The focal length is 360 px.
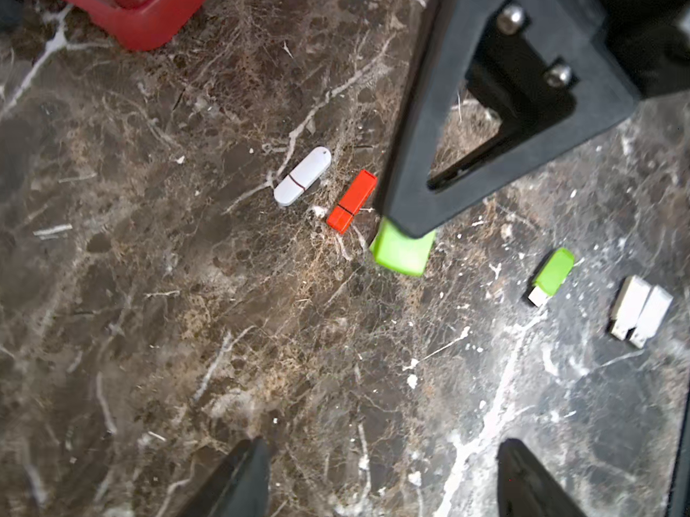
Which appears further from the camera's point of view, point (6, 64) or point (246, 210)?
point (6, 64)

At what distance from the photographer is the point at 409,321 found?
0.288 metres

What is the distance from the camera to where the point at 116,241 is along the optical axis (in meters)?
0.298

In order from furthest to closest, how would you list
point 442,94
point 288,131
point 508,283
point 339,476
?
point 288,131 → point 508,283 → point 339,476 → point 442,94

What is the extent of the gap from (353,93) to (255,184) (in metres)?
0.120

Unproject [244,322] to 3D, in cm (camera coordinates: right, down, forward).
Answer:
(-7.5, 4.6, 28.6)

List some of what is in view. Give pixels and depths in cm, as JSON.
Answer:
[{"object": "green usb drive", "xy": [400, 253], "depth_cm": 12.2}]

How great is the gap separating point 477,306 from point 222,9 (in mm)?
344

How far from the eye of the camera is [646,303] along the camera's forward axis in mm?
289

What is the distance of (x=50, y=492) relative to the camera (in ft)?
0.852

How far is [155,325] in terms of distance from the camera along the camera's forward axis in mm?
284

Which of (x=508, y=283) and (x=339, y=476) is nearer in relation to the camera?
(x=339, y=476)

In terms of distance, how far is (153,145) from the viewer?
316 millimetres

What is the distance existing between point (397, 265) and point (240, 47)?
0.306 meters

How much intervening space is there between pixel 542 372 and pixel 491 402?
5.0 cm

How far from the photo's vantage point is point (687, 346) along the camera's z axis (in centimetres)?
28.9

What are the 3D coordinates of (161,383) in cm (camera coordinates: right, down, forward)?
(-13.1, 8.4, 27.6)

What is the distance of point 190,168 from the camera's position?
0.312 metres
